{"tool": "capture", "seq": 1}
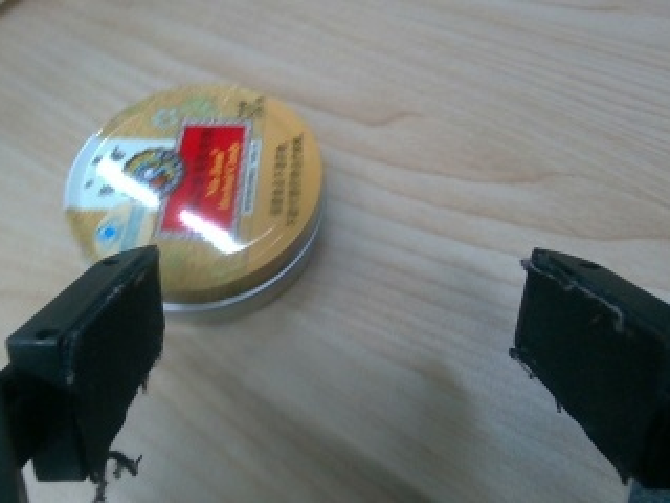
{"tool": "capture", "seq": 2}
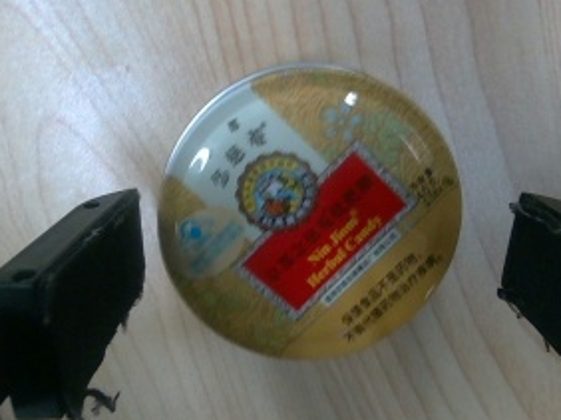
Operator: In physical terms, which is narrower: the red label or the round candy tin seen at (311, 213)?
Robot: red label
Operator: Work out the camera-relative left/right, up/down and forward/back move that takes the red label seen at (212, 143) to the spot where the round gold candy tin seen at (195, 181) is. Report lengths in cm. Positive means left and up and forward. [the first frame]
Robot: (+0.3, -1.2, -0.6)
